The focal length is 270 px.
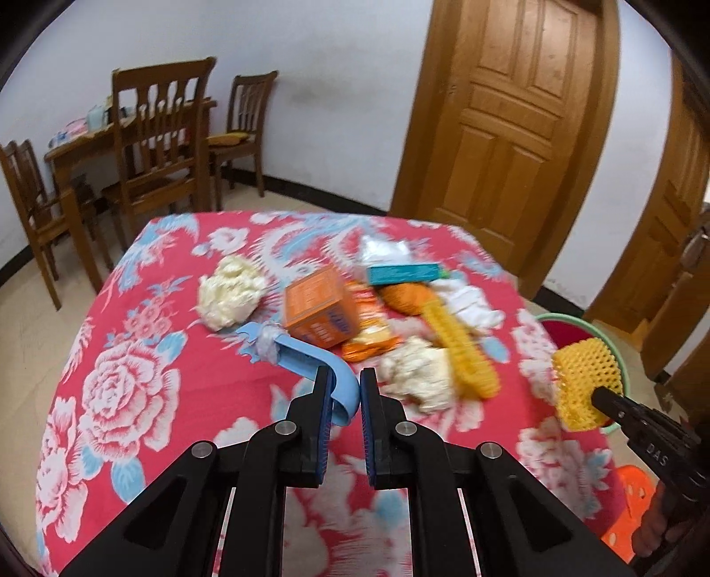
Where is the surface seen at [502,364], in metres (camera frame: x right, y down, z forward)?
(0.162, 0.064, 0.254)

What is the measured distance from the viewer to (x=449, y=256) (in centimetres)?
40.7

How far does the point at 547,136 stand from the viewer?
3.220 feet

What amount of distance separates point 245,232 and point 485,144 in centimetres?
147.0

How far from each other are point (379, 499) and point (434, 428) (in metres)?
0.07

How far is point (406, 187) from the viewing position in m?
1.40

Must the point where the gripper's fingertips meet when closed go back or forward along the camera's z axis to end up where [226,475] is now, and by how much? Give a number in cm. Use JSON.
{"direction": "back", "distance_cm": 7.3}

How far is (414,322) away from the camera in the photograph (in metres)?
0.28

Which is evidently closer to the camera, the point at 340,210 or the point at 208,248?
the point at 208,248

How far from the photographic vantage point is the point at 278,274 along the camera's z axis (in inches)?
12.14

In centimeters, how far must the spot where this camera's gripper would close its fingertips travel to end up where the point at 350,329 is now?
9.0

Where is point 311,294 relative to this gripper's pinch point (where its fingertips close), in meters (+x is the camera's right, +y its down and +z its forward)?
(-0.029, -0.042, 0.081)

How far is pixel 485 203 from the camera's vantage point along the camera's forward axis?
1.41 metres

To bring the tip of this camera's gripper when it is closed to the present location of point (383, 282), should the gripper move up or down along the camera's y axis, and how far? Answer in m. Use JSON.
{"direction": "up", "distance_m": 0.057}

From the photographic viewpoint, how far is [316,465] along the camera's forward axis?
0.06 meters

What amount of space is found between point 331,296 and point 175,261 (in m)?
0.24

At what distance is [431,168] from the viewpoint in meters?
1.46

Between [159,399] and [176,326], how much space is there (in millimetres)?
80

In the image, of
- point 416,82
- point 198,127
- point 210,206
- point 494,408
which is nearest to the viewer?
point 494,408

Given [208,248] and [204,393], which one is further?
[208,248]

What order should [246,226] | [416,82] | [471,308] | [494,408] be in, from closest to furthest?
[494,408]
[471,308]
[246,226]
[416,82]

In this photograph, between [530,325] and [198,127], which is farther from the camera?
[198,127]

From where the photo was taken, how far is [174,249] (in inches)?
12.49

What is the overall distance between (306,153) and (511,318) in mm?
1685

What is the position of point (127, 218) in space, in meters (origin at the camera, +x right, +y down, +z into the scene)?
(-0.848, -0.328, 0.754)

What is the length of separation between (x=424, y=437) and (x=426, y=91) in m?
1.51

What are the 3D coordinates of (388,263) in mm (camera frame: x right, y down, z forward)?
(46, -46, 311)
